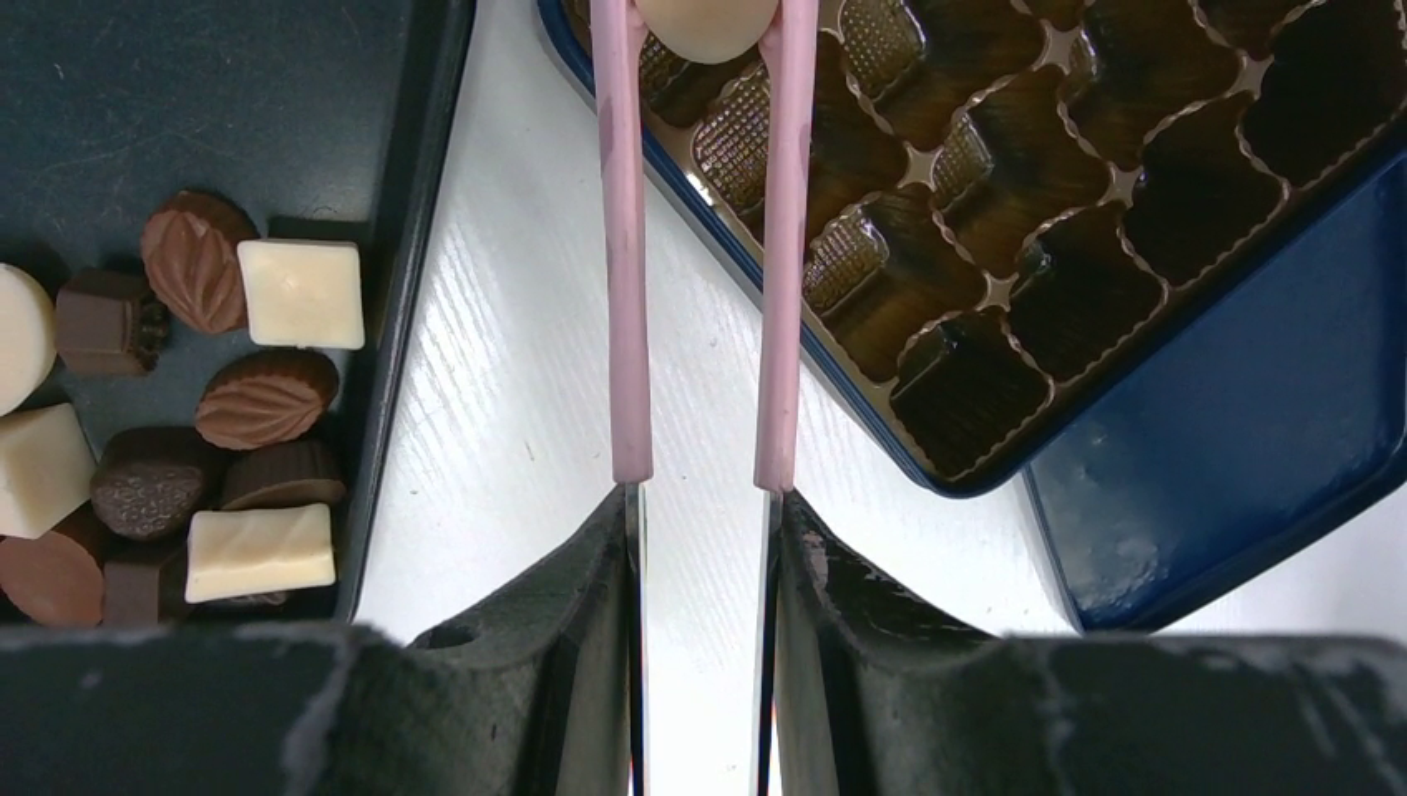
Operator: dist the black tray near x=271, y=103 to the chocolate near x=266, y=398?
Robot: 0.076 m
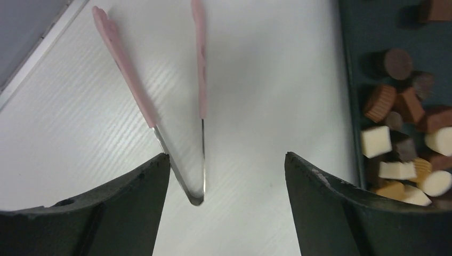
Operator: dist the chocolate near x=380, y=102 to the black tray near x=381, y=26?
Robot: 0.076 m
